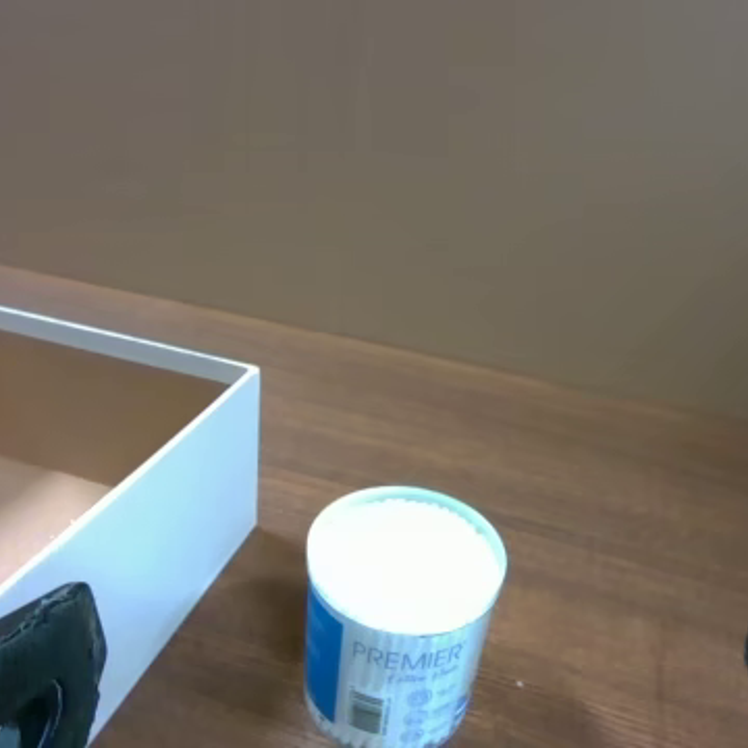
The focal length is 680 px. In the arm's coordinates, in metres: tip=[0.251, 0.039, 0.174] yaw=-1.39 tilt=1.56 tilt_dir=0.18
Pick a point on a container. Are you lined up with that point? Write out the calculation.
Container: at (391, 655)
Where the gripper would land if lowered vertically: below the picture
Offset right in the picture: about 0.000 m
Offset up in the picture: about 0.106 m
Picture right, in the arm's axes = (cos(yaw), sin(yaw)) = (cos(-1.39), sin(-1.39)) = (0.180, -0.984)
Picture up, in the arm's axes = (-sin(yaw), cos(yaw)) = (0.984, 0.180)
Move = offset right * picture right + offset up * picture up = 0.000 * (0.180, -0.984) + 0.106 * (0.984, 0.180) = (0.104, 0.019) m
Target = tip + move = (0.251, 0.039) + (0.104, 0.019) = (0.355, 0.058) m
Distance to move = sqrt(0.104^2 + 0.019^2) = 0.106 m
Lined up (within 0.02 m)? 0.106 >= 0.02, so no
